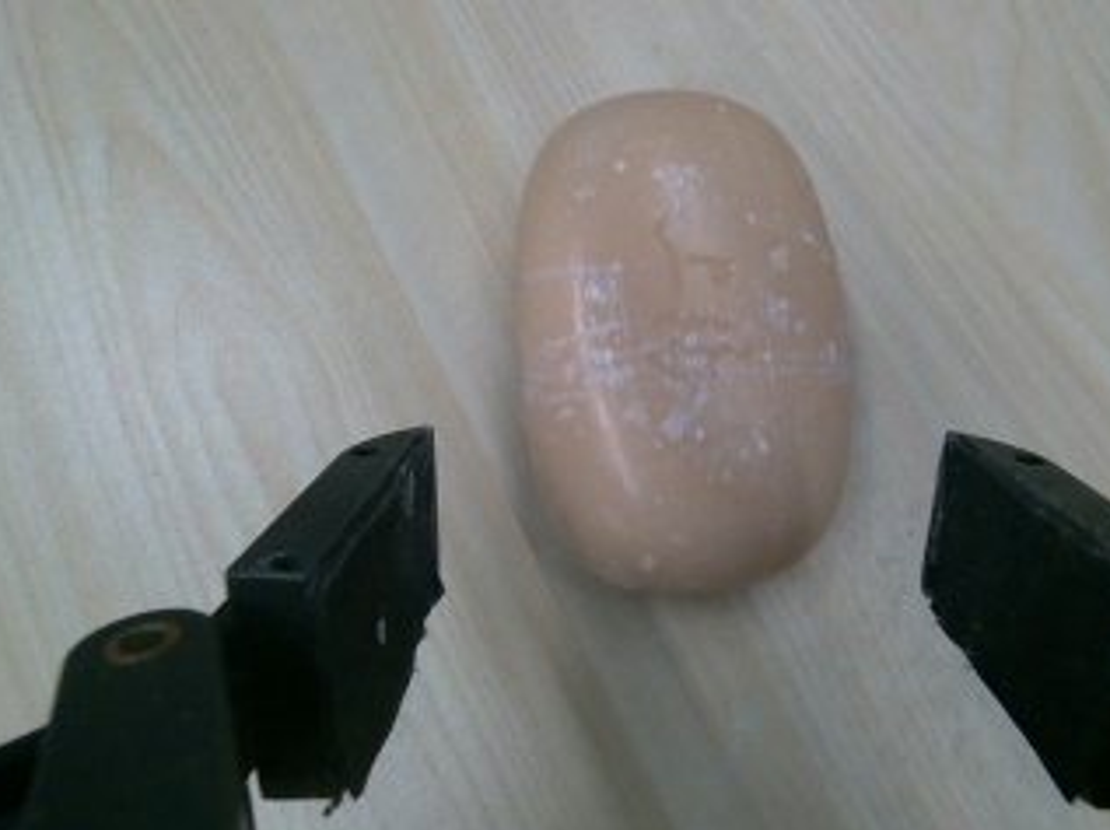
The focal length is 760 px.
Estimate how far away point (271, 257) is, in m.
0.150
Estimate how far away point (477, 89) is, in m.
0.160
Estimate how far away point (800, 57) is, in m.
0.166
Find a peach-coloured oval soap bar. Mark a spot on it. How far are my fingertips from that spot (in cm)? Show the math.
Where the fingertips would meet: at (668, 464), depth ≈ 11.2 cm
Peach-coloured oval soap bar: at (684, 358), depth ≈ 12.3 cm
Forward = object depth - fingertip depth = 12.3 - 11.2 = 1.1 cm
Right of the fingertips ≈ 0.3 cm
Down from the fingertips ≈ -1.6 cm
Distance = sqrt(forward^2 + right^2 + down^2) = sqrt(1.1^2 + 0.3^2 + (-1.6)^2) = 2.0 cm
